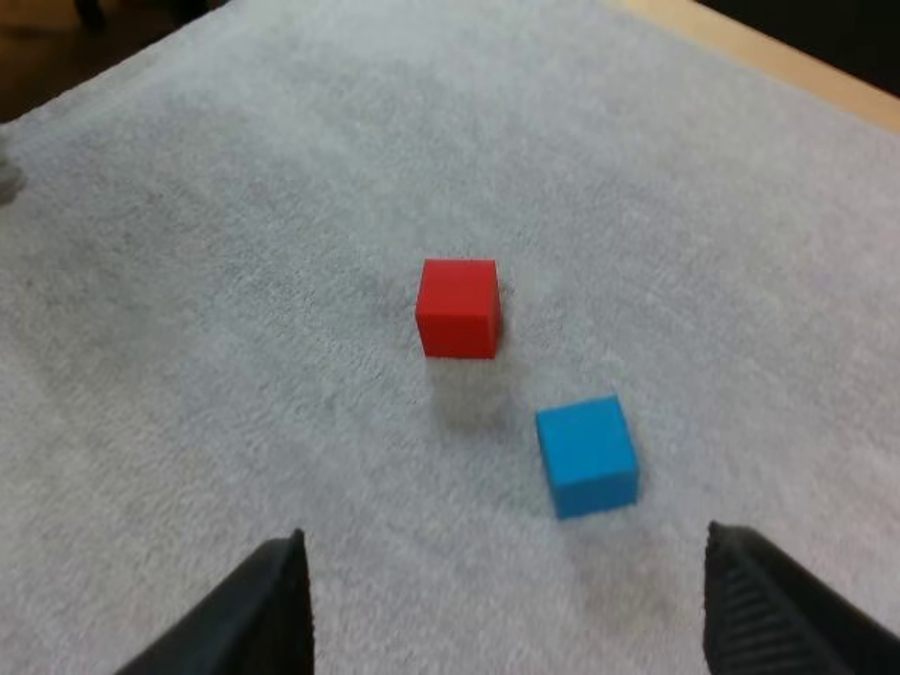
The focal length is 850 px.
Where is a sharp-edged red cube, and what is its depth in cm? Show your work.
Location: (457, 308)
Edges: (458, 260), (458, 357)
Apparent size = 357 - 260 = 97 px
Actual size ≈ 5.3 cm
Depth = focal length × actual size / apparent size = 850 × 5.3 / 97 = 46.4 cm
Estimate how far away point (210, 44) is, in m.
0.679
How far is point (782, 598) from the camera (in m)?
0.091
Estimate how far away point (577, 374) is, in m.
0.465
